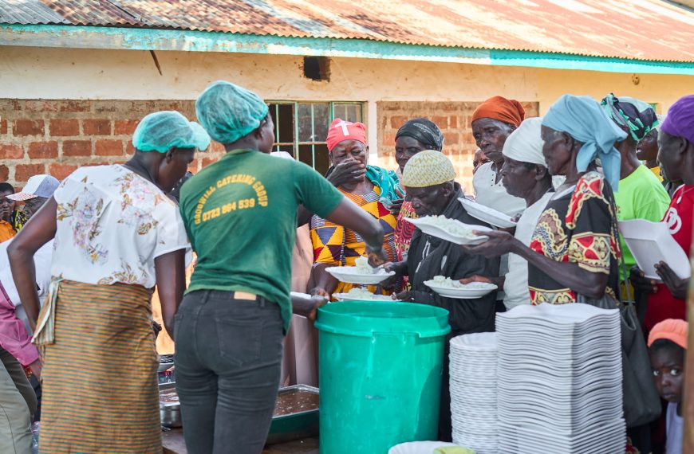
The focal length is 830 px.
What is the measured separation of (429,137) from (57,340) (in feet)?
8.29

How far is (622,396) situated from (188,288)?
176 centimetres

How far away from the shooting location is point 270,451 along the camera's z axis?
4.18 metres

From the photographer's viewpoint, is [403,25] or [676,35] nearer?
[403,25]

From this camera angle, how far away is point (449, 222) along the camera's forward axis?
3646 mm

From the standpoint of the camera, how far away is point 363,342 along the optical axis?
372cm

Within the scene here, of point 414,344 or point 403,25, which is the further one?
point 403,25

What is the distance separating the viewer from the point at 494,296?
4047 millimetres

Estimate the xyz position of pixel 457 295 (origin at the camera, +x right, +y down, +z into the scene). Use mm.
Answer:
(506, 312, 3809)

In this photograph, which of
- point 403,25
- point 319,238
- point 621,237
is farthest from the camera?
point 403,25

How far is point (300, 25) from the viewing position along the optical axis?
7.96 metres

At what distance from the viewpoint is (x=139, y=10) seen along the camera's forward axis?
7188mm

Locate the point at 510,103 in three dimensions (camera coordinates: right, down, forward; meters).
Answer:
(1.00, -0.75, 5.08)

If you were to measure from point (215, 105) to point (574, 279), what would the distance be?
60.9 inches

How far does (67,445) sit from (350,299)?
60.7 inches

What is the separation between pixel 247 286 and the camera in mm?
3035

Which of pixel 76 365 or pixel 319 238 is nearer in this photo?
pixel 76 365

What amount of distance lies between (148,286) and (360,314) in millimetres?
1087

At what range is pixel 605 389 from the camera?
3.24m

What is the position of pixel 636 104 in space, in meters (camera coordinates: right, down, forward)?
(1.56, -0.66, 4.48)

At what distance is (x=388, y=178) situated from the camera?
5395mm

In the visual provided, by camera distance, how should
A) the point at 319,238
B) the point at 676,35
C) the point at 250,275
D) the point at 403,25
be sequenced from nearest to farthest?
the point at 250,275 < the point at 319,238 < the point at 403,25 < the point at 676,35

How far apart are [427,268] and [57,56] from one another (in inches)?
173
